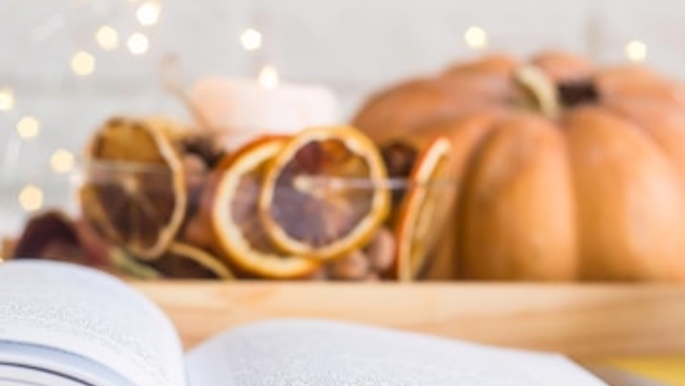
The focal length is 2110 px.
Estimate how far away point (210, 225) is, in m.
0.841
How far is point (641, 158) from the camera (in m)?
0.950
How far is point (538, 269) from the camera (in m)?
0.932
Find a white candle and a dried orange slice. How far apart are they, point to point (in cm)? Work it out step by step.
White candle: pixel (259, 108), depth ≈ 88.0 cm
Dried orange slice: pixel (423, 210), depth ≈ 88.1 cm
Offset in the image plane ≈ 8.0 cm
Depth offset = 88.1 - 88.0 = 0.1 cm
Distance = √(offset in the image plane² + depth offset²) = √(8.0² + 0.1²) = 8.0 cm
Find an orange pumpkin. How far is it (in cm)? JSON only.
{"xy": [572, 168], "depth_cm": 94.7}
